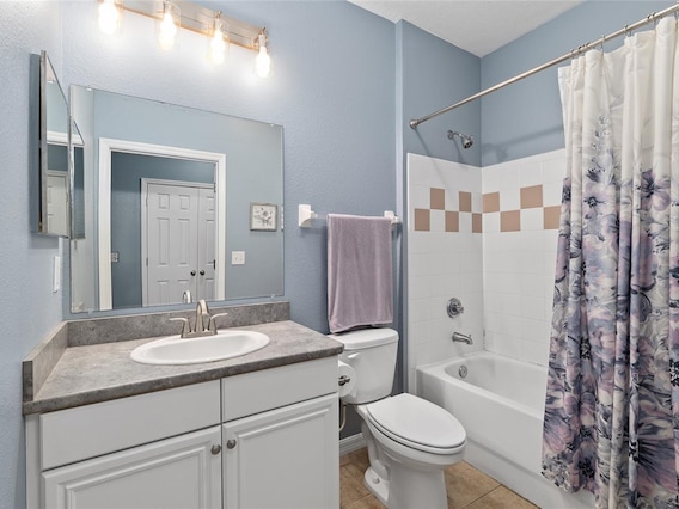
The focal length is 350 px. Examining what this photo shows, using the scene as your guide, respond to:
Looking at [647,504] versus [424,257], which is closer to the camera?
[647,504]

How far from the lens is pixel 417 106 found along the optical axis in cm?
227

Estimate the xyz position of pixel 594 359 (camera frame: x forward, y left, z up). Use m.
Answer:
(1.49, -1.08, -0.44)

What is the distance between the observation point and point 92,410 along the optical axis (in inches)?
36.6

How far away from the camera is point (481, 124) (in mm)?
2584

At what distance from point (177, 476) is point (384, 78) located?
2253 mm

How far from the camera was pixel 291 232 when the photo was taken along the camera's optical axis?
1.84 meters

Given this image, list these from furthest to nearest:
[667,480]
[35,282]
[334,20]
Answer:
[334,20] → [667,480] → [35,282]

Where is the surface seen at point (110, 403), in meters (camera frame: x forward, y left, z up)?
(0.95, 0.63, -0.41)

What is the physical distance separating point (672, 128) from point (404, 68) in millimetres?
1409

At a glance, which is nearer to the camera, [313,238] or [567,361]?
[567,361]

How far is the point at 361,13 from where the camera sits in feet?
6.86

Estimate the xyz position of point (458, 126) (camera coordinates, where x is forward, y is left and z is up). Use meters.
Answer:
(2.46, -0.84, 0.90)

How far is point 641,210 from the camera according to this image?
137 centimetres

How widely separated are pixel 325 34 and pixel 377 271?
4.52ft

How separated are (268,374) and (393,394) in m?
1.23

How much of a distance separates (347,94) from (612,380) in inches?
74.1

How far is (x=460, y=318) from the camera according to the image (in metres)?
2.42

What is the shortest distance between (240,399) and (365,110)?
173 centimetres

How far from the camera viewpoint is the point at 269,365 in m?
1.18

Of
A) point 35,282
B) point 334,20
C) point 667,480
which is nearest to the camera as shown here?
point 35,282

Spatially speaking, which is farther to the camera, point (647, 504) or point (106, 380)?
point (647, 504)

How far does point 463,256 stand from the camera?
244cm
